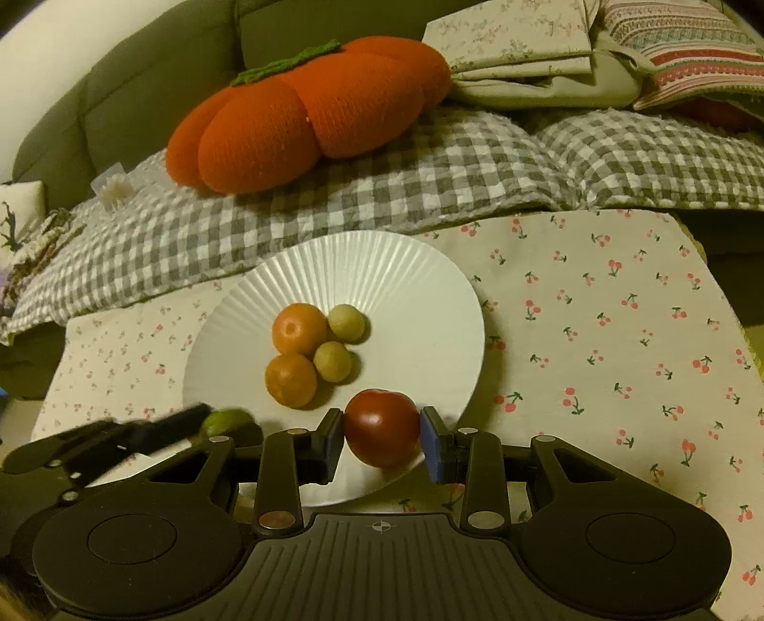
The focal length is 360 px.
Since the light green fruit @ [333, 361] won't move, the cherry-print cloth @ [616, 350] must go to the left in the image to meet it.
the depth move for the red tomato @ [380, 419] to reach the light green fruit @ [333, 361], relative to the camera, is farther
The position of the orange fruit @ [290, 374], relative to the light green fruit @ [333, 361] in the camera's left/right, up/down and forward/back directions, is 1.0 inches left, 0.3 inches down and 0.5 inches back.
